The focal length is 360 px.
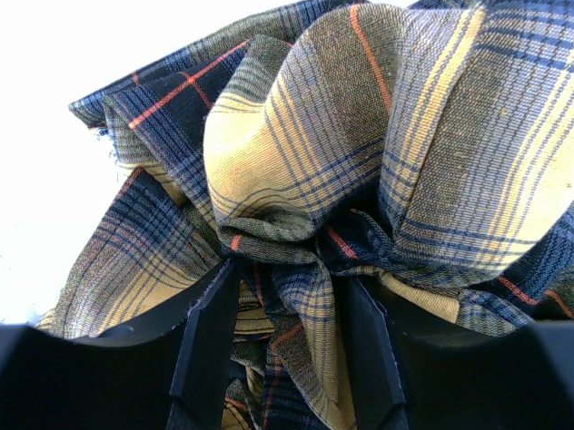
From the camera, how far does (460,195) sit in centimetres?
8.3

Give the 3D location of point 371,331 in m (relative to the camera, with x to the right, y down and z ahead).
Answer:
(0.021, 0.029, 0.086)

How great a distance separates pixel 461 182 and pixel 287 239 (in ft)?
0.18

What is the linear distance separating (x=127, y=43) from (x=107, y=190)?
0.09 m

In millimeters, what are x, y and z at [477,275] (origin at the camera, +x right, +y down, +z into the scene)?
(51, 16, 93)

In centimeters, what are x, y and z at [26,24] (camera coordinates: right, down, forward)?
(-16.0, -11.7, 21.9)

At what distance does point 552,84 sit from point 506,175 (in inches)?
0.78

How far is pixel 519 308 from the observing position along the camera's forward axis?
4.19 inches

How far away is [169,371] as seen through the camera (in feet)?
0.22

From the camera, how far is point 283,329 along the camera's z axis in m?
0.12

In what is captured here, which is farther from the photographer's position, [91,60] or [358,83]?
[91,60]

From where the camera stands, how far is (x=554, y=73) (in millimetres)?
70

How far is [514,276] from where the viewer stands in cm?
10.7

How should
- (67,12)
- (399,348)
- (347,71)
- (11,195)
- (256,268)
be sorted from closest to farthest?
(399,348), (347,71), (256,268), (67,12), (11,195)

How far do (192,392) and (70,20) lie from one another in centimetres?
23.2

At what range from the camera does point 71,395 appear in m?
0.04

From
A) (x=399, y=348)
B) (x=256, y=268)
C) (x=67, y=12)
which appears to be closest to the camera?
(x=399, y=348)

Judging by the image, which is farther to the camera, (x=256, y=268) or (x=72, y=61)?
(x=72, y=61)

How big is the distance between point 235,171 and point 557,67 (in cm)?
8.0

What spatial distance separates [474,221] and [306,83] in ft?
0.18

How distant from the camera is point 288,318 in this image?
0.412 ft

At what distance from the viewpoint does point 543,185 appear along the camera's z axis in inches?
3.10

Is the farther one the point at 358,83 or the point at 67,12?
the point at 67,12
